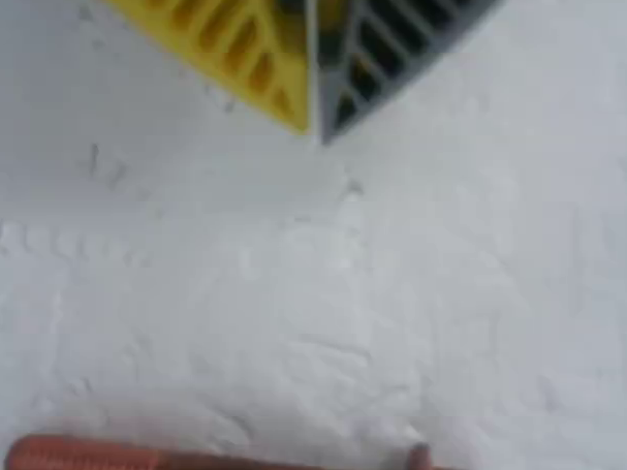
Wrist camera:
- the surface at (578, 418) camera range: 15.4 cm
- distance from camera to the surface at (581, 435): 15.3 cm
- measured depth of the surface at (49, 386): 14.5 cm
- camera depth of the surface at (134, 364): 14.8 cm
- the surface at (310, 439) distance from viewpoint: 14.7 cm
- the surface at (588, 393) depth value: 15.6 cm
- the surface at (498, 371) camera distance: 15.6 cm
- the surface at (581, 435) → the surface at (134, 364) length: 14.3 cm
